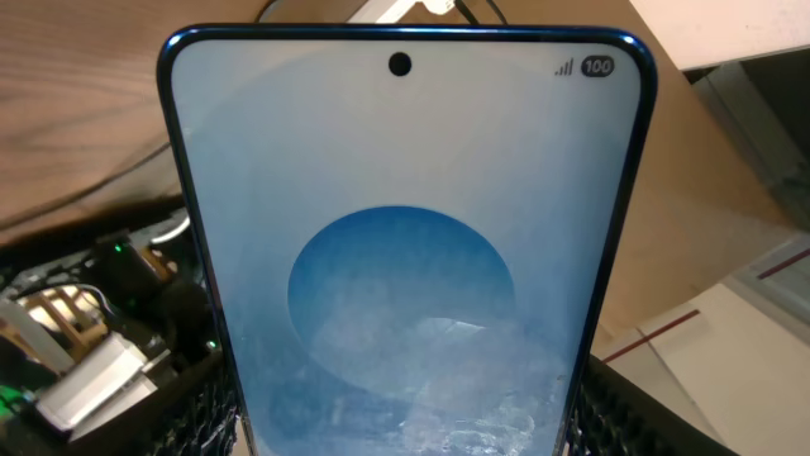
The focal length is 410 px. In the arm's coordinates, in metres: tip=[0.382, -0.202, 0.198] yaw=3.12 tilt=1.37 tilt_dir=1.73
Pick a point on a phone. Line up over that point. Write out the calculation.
Phone: at (409, 156)
Going straight down, the gripper lands at: (403, 374)
Gap right in the picture ~ 0.034 m
Gap up in the picture ~ 0.019 m
Picture right, in the arm's axes = (cos(yaw), sin(yaw)) = (cos(3.12), sin(3.12)) = (-1.000, 0.022)
Picture up, in the arm's axes = (-sin(yaw), cos(yaw)) = (-0.022, -1.000)
Move = gap right * picture right + gap up * picture up = 0.034 * (-1.000, 0.022) + 0.019 * (-0.022, -1.000) = (-0.034, -0.018) m
Target = tip + move = (0.382, -0.202) + (-0.034, -0.018) = (0.348, -0.220) m
Distance to move = sqrt((-0.034)**2 + (-0.018)**2) = 0.038 m
Lined up to begin with (within 0.02 m)? 0.038 >= 0.02, so no
